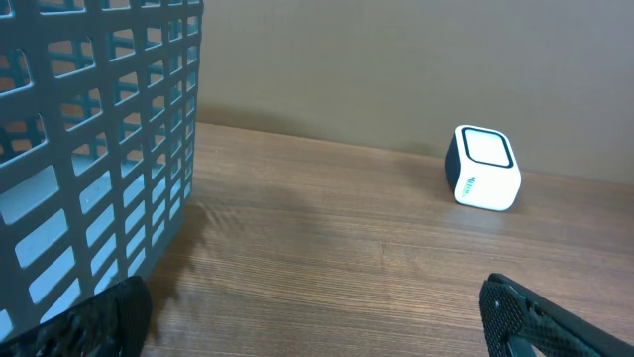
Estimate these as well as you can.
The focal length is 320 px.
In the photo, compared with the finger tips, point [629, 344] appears lower.
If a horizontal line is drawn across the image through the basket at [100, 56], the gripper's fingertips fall below it.
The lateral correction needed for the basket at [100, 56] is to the left.
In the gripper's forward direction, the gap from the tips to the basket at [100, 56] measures 0.086 meters.
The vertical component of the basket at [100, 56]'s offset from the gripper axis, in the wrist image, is 0.058 meters up.
